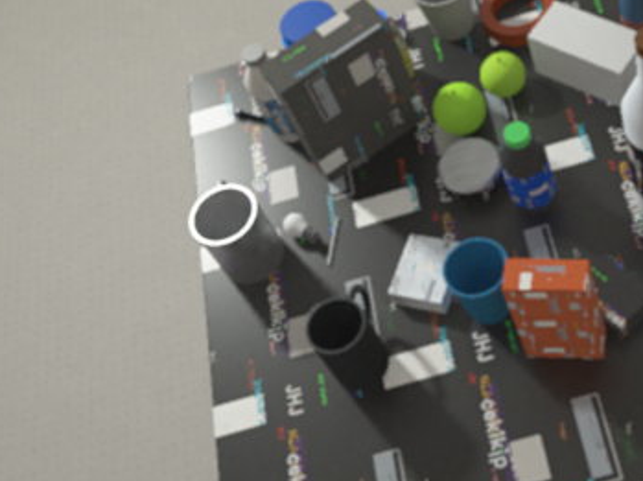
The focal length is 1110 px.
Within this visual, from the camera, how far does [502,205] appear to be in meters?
1.410

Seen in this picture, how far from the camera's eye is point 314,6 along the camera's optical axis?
1.532m

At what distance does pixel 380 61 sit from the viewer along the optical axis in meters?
1.400

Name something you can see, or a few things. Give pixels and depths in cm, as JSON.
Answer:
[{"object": "mug", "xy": [341, 330], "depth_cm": 135.1}, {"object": "bottle", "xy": [527, 170], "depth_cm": 130.7}, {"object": "box", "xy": [422, 275], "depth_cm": 136.2}]

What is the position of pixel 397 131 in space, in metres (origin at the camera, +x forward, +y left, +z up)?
(1.508, -0.103, 0.148)

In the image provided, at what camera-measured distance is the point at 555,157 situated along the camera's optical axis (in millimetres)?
1421

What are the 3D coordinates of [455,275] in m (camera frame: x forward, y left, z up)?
(1.310, -0.159, -0.041)

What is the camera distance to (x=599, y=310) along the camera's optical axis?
122.7cm

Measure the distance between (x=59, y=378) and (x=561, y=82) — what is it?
1.536 metres

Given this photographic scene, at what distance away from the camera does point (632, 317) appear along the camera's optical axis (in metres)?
1.248

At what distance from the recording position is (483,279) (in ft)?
4.411

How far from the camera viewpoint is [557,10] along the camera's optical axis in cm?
144.8
